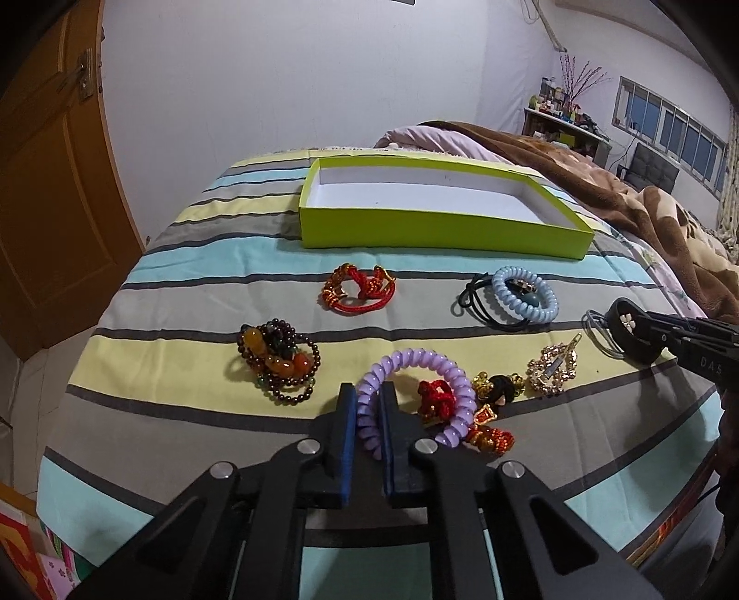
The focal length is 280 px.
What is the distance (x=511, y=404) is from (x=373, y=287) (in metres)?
0.102

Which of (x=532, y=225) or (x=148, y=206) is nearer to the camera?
(x=532, y=225)

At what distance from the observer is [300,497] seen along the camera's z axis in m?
0.062

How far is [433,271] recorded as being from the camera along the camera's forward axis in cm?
19.6

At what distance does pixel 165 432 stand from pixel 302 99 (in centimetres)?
134.3

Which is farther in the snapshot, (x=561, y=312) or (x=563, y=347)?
(x=561, y=312)

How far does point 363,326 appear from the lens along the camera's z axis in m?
0.159

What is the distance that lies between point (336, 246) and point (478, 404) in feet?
0.488

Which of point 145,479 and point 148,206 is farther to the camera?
point 148,206

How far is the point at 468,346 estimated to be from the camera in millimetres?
151

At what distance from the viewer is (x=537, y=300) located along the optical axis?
0.169 m

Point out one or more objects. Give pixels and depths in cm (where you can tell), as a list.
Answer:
- purple coil hair tie (416, 397)
- green box (444, 226): 20.0 cm
- striped bedspread (194, 277): 18.6 cm

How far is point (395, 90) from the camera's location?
1119mm

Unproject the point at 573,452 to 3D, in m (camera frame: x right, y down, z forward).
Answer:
(0.105, 0.068, 0.102)

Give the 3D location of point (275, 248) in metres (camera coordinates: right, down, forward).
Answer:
(-0.068, -0.053, 0.207)

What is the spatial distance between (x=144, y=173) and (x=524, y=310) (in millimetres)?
1352

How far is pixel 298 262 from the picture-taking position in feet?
0.645

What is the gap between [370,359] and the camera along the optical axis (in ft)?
0.473
